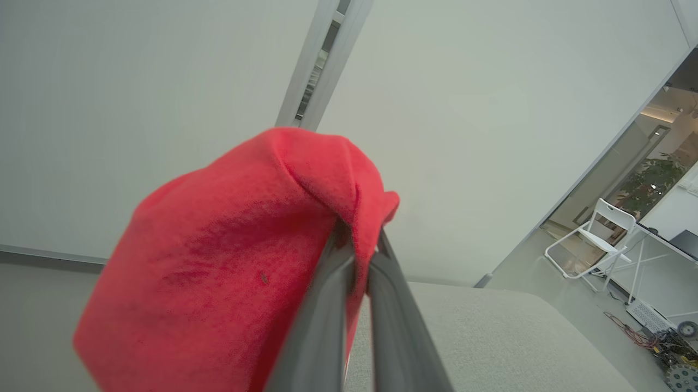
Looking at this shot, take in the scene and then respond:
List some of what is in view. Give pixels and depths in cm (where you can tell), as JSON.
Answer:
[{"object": "seat", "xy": [490, 337], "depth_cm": 51.6}, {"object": "red garment", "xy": [229, 262]}]

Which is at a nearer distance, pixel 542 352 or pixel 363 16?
pixel 363 16

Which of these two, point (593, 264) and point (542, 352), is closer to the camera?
point (542, 352)

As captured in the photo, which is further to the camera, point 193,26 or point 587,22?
point 587,22

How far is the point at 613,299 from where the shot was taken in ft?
8.59

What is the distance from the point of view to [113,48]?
0.42 meters

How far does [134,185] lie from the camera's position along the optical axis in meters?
0.55

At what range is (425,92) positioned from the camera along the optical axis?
1.998ft

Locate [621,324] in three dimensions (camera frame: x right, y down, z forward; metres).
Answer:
(2.334, 1.111, 2.166)

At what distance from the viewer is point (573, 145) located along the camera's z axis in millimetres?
852

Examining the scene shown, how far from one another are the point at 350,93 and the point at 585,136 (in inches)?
31.83

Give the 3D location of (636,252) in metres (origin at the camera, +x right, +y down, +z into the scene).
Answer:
(3.008, 0.605, 2.662)

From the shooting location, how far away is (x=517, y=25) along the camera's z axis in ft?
1.87

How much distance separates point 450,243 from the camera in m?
0.97

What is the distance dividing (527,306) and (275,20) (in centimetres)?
89.1

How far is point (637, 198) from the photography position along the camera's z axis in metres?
3.03

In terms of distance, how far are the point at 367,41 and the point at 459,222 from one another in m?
0.66

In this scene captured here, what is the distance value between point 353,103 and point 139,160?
45.4 cm
